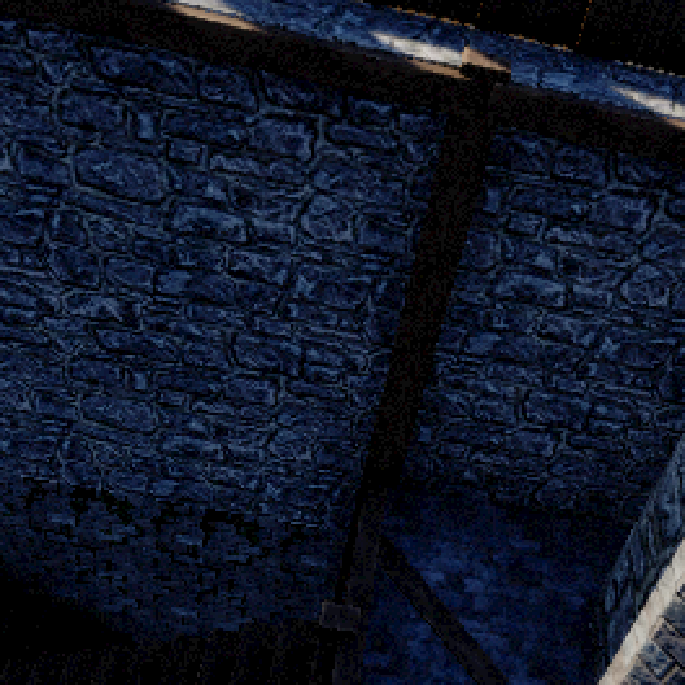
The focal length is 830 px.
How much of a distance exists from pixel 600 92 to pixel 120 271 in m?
4.73

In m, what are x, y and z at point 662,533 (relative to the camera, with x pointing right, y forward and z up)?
(2.76, 7.04, -1.60)

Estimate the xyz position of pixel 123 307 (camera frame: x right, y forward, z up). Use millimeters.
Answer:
(-2046, 8517, 412)

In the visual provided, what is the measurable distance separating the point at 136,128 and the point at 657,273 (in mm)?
4758

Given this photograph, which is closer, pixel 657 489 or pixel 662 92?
pixel 662 92

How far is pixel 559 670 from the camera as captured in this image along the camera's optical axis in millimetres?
8249

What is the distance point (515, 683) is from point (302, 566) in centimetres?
348

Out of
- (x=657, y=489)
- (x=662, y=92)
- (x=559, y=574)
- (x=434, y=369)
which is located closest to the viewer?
(x=662, y=92)

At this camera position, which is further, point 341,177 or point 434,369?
point 434,369

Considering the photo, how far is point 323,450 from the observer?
9453mm

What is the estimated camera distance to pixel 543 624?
8.58 metres

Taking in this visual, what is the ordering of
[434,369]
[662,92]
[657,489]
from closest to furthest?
[662,92] < [657,489] < [434,369]

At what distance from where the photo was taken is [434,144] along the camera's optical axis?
267 inches

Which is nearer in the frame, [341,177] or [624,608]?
[341,177]

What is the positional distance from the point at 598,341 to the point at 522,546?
8.56 feet

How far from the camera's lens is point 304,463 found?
9.64m

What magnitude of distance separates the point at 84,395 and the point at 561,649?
5.51 meters

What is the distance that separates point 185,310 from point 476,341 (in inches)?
112

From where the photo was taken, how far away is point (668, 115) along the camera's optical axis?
6241 millimetres

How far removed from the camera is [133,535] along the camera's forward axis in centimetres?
1091

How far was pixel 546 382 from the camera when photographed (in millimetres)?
8337

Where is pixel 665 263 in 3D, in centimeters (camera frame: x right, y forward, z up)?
(295, 717, 73)

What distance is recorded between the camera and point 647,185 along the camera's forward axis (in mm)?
6690
